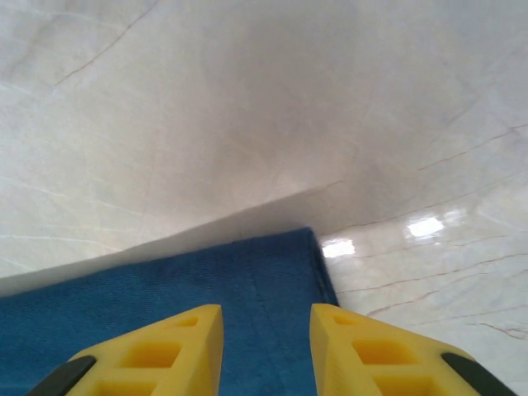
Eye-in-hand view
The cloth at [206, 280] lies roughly 3 cm from the fingertips.
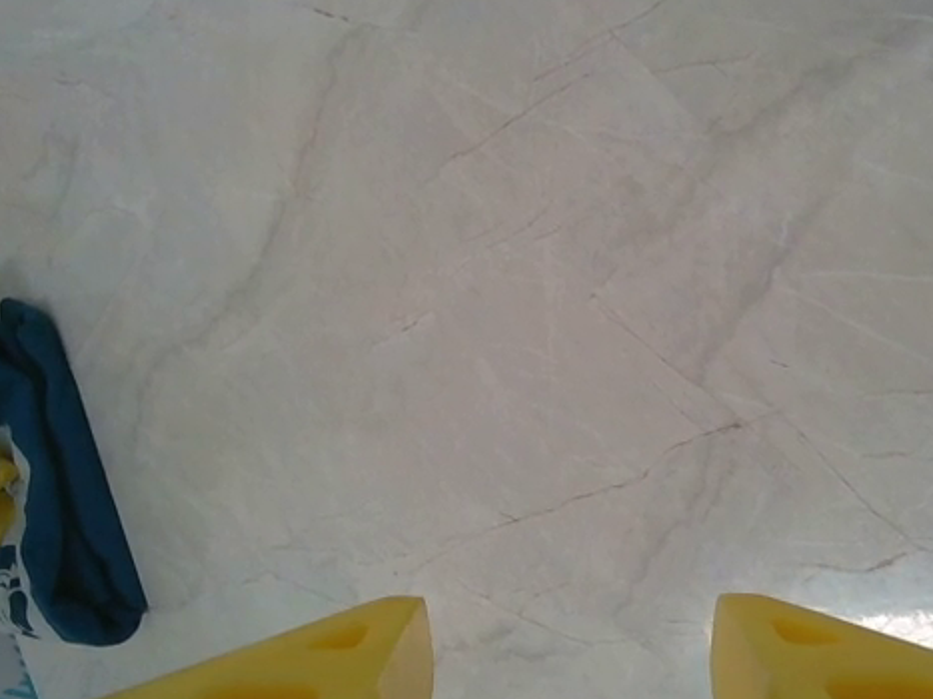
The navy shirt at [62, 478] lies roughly 45 cm from the fingertips.
